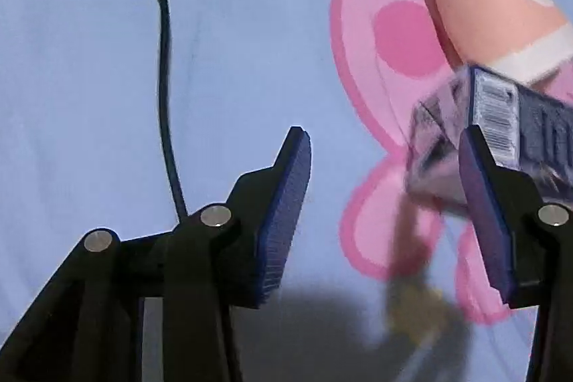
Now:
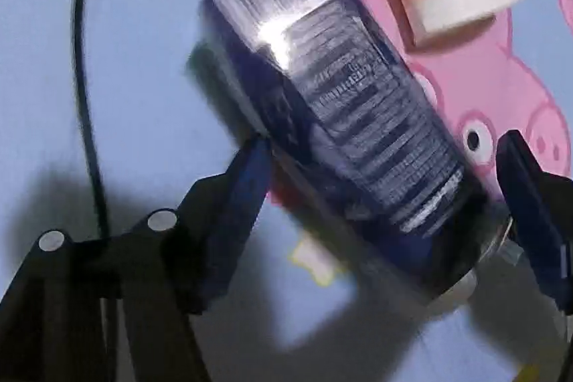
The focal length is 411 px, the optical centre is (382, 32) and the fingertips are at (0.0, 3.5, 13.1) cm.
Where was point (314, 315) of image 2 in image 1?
[408, 372]
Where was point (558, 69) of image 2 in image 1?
out of view
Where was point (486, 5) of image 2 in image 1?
[549, 61]
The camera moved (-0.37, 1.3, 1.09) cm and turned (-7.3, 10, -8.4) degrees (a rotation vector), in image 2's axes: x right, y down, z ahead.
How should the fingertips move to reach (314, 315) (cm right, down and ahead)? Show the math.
In image 1: (408, 372)
Lens distortion: too large to triangulate
Depth ≈ 12.5 cm
Right of the camera ≈ -2.5 cm
Down from the camera ≈ 10.6 cm
Offset = (right, down, depth) - fingertips = (-2.5, 10.6, 12.5) - (0.0, 3.5, 13.1) = (-2.5, 7.1, -0.6) cm
Between the fingers? no
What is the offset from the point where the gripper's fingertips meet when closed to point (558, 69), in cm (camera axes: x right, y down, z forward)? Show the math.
In image 1: out of view, so can't triangulate
Depth ≈ 29.9 cm
Right of the camera ≈ 13.7 cm
Down from the camera ≈ 3.0 cm
Offset = (right, down, depth) - fingertips = (13.7, 3.0, 29.9) - (0.0, 3.5, 13.1) = (13.7, -0.5, 16.8) cm
Between the fingers? no
